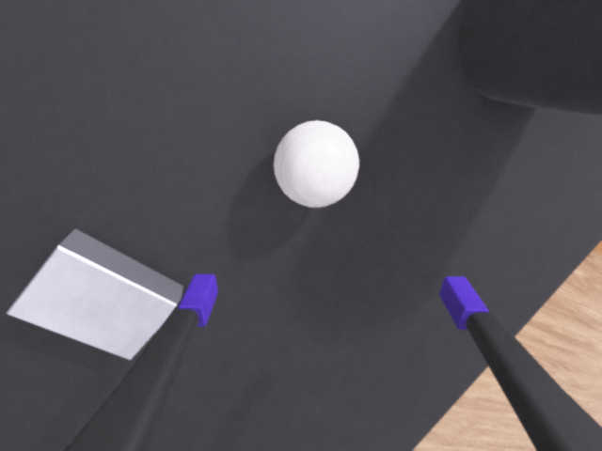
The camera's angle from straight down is 29 degrees.
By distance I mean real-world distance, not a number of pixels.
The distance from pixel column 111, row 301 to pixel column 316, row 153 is 132 mm.
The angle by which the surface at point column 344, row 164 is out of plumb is 64 degrees.
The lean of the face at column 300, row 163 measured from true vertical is 51 degrees.
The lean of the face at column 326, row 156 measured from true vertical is 66 degrees.
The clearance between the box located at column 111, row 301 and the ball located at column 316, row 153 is 89 mm.
